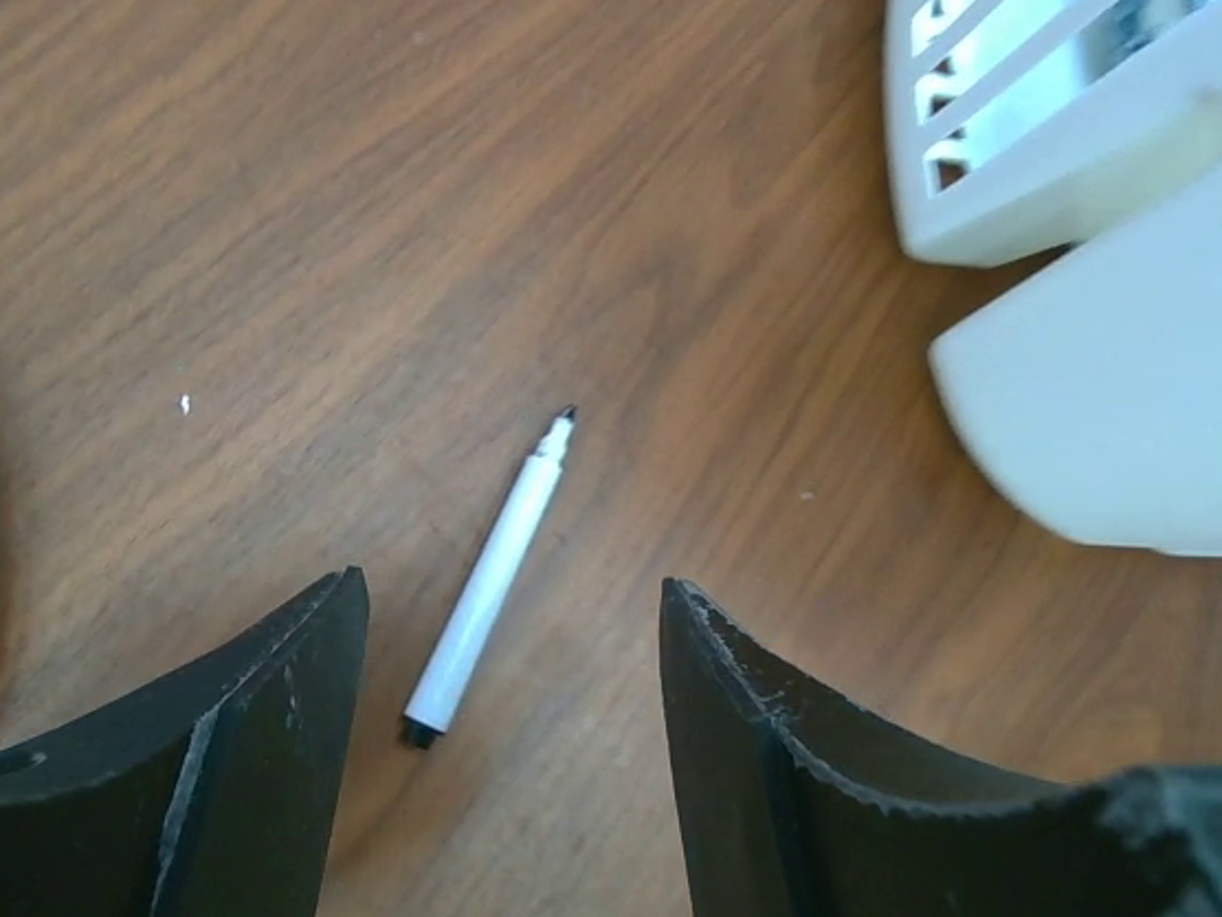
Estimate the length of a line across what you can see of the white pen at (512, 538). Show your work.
Physical span ≈ 8.6 cm
Edge pixels: (413, 745), (575, 408)
Apparent span = sqrt((575 - 413)^2 + (745 - 408)^2) = 374 px
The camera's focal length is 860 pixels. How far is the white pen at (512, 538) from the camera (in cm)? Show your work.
Depth = focal length * physical span / apparent span = 860 * 8.6 / 374 = 19.8 cm
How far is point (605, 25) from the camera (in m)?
0.236
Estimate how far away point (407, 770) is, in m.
0.185
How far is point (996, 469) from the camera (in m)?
0.237
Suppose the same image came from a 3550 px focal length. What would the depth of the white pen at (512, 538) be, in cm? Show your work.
Depth = focal length * physical span / apparent span = 3550 * 8.6 / 374 = 81.6 cm
